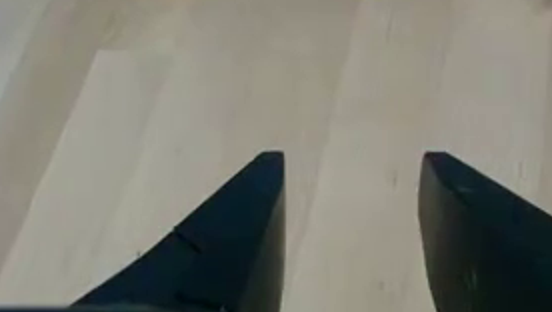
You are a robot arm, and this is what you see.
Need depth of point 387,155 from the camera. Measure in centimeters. about 29.3 centimeters
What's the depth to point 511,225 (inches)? about 3.1 inches
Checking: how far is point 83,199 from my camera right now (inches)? about 12.7 inches
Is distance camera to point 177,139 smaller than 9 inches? no
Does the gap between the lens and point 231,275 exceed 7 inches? no
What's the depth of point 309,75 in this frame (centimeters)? about 31.9 centimeters
